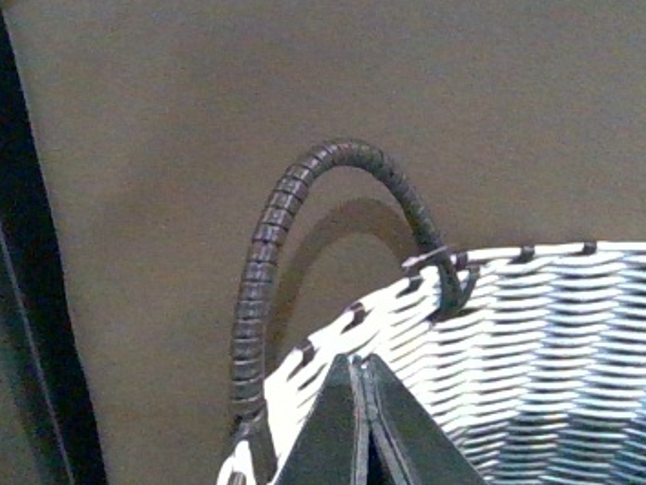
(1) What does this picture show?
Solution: A white woven basket with a dark, wrapped loop handle sits against a plain brownish surface, with the dark tips of a gripper at the bottom of the view.
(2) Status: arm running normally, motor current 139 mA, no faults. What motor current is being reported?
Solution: The reported motor current is 139 mA.
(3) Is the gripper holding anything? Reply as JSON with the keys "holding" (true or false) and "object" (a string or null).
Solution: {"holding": false, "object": null}
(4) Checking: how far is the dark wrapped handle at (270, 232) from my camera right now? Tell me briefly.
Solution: That's 0.251 meters.
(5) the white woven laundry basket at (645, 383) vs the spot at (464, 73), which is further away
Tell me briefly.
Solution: Looks like the white woven laundry basket.
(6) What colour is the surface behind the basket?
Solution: Greyish brown
